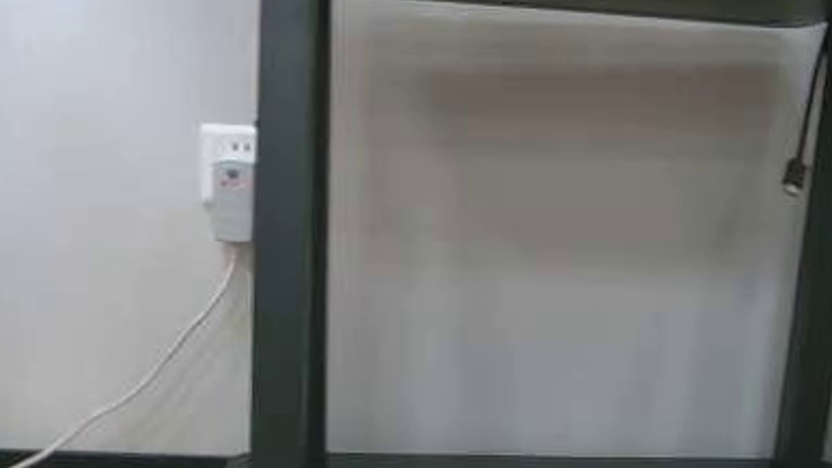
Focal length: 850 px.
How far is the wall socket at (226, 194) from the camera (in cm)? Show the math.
Real span ≈ 12.1 cm
Endpoints: (224, 240), (229, 126)
Span in the image = √((229 − 224)² + (240 − 126)²) = 114 px
Distance from the camera = focal length × real span / span in the image = 850 × 12.1 / 114 = 90.2 cm
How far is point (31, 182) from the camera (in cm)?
89.6
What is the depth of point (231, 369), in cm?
95.8
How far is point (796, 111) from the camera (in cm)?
91.7
